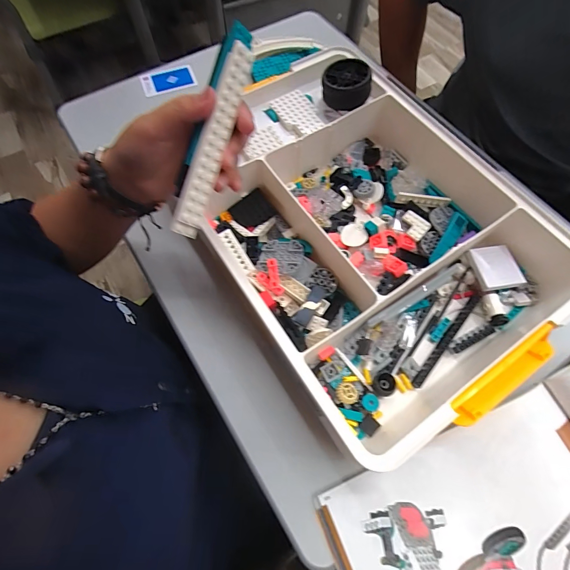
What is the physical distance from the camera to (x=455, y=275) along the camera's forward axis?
367 millimetres

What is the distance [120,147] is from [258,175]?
0.165 metres

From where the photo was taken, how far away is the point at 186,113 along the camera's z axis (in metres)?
0.218

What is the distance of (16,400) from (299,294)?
0.238m

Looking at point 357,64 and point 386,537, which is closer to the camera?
point 386,537

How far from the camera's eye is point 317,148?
415mm

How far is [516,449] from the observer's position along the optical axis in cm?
30.6

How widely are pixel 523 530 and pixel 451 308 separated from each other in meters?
0.207

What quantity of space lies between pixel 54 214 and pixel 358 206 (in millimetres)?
344

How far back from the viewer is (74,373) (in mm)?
205

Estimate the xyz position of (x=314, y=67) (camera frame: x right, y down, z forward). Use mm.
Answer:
(39, -286, 429)

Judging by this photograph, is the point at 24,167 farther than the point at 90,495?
Yes

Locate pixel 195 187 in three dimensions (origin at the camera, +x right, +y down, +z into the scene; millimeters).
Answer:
(-62, -67, 225)

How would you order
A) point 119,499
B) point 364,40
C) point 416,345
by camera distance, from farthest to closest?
point 364,40, point 416,345, point 119,499

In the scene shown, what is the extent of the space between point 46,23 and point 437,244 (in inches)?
59.64

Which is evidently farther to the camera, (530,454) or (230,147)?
(530,454)

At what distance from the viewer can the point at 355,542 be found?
0.285m

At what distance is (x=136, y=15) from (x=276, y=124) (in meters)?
1.107

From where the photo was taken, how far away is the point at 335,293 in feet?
1.150

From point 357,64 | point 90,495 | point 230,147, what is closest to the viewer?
point 90,495

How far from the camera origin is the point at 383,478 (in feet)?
0.999

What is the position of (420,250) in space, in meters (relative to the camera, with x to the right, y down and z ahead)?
(0.159, -0.040, 0.384)

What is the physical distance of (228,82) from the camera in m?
0.218
